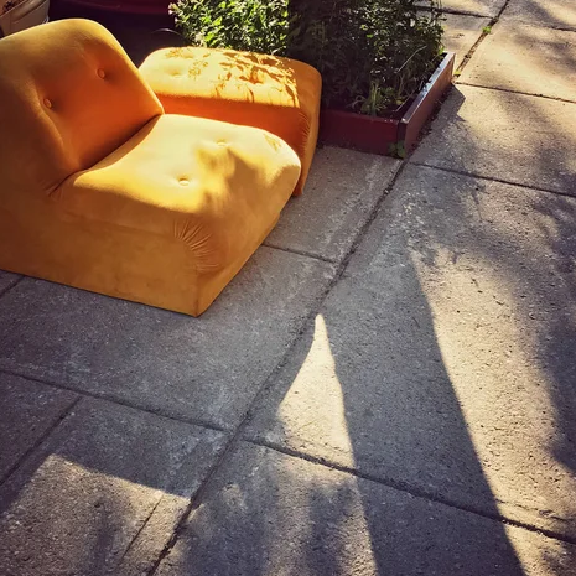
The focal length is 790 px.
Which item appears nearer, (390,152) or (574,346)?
(574,346)

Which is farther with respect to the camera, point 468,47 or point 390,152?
point 468,47

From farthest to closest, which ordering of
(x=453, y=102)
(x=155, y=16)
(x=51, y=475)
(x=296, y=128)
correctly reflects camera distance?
1. (x=155, y=16)
2. (x=453, y=102)
3. (x=296, y=128)
4. (x=51, y=475)

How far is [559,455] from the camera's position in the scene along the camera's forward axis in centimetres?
312

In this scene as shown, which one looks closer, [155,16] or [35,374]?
[35,374]

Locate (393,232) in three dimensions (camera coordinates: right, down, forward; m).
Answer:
(0.60, -0.32, 4.52)

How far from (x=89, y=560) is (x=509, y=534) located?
146 cm

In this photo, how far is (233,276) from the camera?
401 cm

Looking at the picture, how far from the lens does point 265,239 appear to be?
173 inches

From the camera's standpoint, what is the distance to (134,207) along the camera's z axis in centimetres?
351

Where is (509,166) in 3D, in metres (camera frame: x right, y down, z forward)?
(1.47, -0.80, 5.28)

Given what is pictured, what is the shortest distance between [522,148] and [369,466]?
3282 millimetres

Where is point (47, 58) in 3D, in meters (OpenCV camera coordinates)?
(-1.16, -1.10, 3.79)

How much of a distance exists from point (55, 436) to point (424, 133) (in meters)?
3.65

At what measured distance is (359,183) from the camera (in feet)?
16.4

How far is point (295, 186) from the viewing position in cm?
461

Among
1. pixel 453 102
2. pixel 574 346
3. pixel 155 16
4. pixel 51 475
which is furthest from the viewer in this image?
pixel 155 16

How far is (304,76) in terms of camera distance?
192 inches

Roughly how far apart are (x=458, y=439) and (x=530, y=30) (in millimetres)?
5750

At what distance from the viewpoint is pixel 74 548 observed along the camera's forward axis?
104 inches

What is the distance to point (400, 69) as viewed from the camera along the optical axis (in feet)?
18.4

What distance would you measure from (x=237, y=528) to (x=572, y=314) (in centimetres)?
210

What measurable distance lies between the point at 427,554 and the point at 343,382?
912 mm
